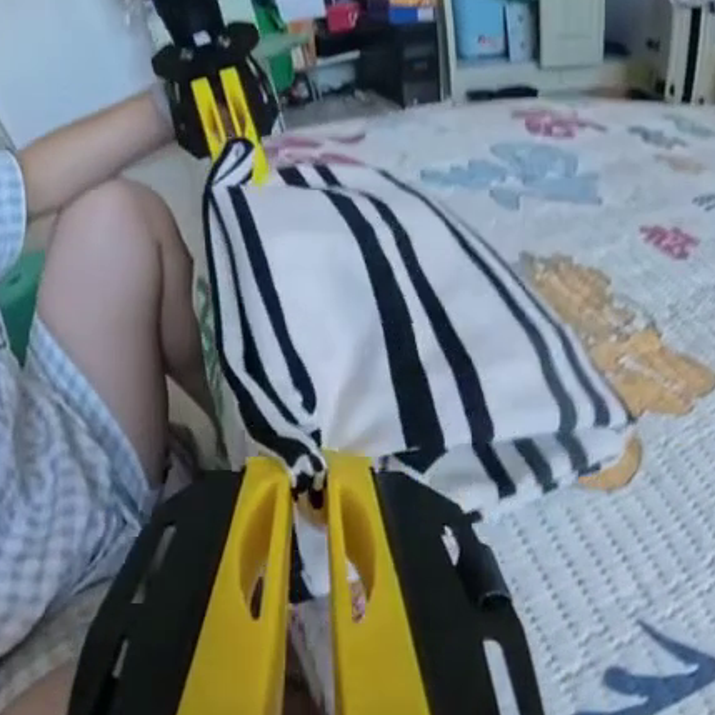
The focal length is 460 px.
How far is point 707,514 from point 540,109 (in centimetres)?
70.3

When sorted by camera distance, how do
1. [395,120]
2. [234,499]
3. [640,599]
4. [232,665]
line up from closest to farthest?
1. [232,665]
2. [234,499]
3. [640,599]
4. [395,120]

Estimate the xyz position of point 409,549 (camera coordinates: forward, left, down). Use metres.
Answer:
(0.084, -0.011, 0.036)

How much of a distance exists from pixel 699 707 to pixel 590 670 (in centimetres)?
6.5

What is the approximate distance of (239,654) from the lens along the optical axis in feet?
0.197

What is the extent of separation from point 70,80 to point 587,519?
3074 mm

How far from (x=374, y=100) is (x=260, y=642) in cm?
281.5

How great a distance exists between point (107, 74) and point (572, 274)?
2.885m

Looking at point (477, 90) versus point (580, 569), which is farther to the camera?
point (477, 90)

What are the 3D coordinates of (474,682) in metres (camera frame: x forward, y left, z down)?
(0.058, -0.019, 0.048)

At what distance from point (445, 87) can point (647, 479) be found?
2544 mm

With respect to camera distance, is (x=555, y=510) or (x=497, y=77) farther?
(x=497, y=77)

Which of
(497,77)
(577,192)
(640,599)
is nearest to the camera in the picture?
(640,599)

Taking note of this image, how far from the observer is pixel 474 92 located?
2.393 metres

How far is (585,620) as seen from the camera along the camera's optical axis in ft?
0.641

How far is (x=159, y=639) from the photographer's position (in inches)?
2.38

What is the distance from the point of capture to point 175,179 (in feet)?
6.966

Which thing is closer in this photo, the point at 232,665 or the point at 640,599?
the point at 232,665

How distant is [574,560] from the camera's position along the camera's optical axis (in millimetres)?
220

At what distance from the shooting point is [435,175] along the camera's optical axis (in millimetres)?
538

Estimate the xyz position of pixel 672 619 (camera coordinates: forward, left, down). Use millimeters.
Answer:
(189, -171, 125)

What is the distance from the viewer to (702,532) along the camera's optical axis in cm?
22.1

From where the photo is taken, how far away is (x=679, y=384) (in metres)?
0.299
